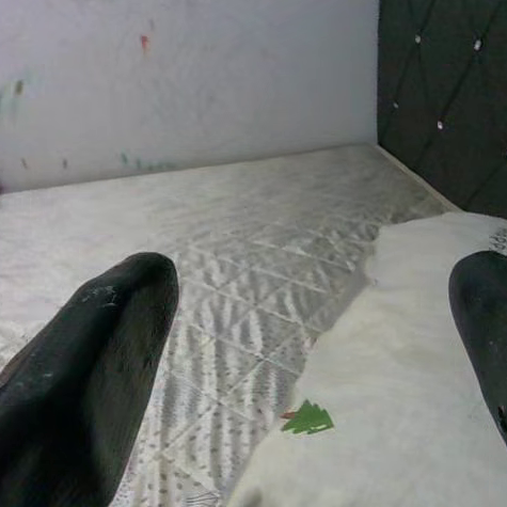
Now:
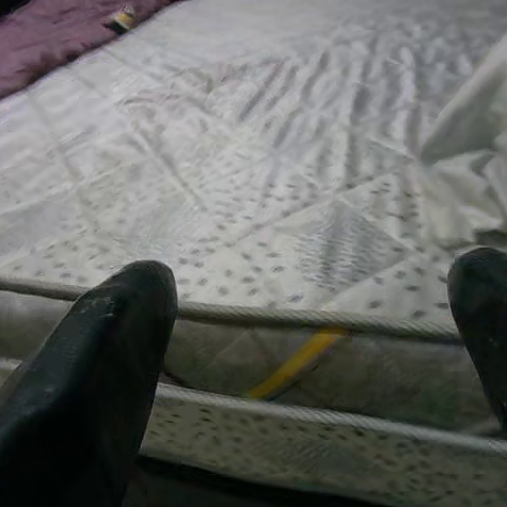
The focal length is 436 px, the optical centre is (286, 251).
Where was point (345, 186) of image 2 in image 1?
out of view
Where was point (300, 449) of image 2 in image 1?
out of view
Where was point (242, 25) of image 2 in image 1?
[49, 261]
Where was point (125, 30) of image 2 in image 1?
out of view
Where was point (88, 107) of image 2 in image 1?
out of view
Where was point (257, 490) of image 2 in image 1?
out of view
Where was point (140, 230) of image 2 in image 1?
out of view
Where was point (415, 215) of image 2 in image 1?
out of view
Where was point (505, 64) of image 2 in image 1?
[260, 484]
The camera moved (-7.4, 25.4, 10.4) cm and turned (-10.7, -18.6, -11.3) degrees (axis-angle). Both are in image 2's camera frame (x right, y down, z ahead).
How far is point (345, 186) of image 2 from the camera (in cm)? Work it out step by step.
In image 1: out of view, so can't triangulate
Depth ≈ 38.8 cm
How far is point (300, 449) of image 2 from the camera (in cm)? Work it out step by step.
In image 1: out of view, so can't triangulate
Depth ≈ 33.2 cm
